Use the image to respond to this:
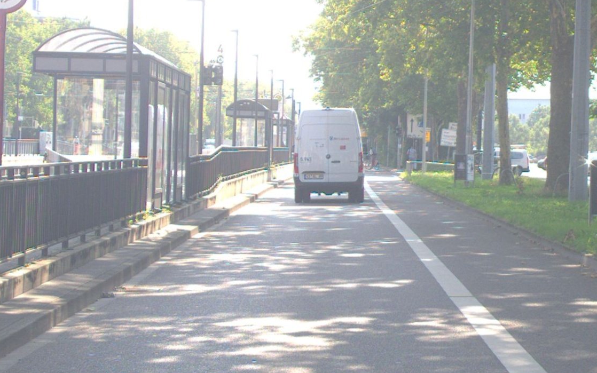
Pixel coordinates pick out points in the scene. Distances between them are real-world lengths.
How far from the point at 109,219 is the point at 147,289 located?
3464 mm

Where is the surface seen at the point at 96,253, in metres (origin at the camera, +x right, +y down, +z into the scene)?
(-2.24, 0.74, 20.41)

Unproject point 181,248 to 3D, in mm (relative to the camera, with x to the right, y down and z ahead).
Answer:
(-1613, 852, 25268)

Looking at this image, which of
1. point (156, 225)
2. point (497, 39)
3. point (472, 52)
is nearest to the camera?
point (156, 225)

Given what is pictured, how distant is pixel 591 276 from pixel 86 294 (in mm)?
6489

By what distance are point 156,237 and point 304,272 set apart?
530 cm

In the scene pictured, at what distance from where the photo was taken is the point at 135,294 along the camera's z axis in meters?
18.3

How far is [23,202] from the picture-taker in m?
16.6

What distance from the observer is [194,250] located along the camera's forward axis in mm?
25657

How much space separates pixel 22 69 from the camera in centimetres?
1778

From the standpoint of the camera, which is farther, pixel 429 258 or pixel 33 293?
pixel 429 258

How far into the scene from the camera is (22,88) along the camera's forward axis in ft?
58.8

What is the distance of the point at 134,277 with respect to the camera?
19993mm

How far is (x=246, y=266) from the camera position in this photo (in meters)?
22.3

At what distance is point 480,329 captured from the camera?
14.8 m

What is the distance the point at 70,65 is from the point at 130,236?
6.06 m

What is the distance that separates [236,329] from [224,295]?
3467mm

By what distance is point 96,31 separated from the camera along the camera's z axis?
30413 millimetres

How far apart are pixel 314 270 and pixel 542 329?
22.9ft

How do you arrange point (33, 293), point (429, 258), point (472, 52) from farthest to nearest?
1. point (472, 52)
2. point (429, 258)
3. point (33, 293)

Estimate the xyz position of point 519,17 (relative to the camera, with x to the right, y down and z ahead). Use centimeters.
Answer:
(821, -623, 6763)

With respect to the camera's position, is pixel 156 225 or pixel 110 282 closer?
pixel 110 282

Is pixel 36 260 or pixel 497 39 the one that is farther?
pixel 497 39
